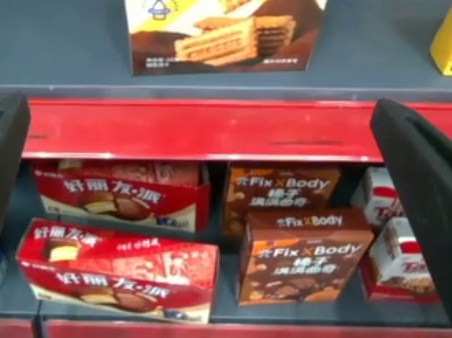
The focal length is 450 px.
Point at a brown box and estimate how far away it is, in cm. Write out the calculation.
Position in the image: (303, 248)
Opposite edges: (241, 258), (362, 255)
Span in pixels = sqrt((362 - 241)^2 + (258 - 255)^2) = 121 px
Physical span: about 14.0 cm
Distance from the camera = focal length * physical span / span in pixels = 450 * 14.0 / 121 = 52.1 cm
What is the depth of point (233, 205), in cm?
61.0
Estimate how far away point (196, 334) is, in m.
0.593
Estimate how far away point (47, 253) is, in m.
0.540
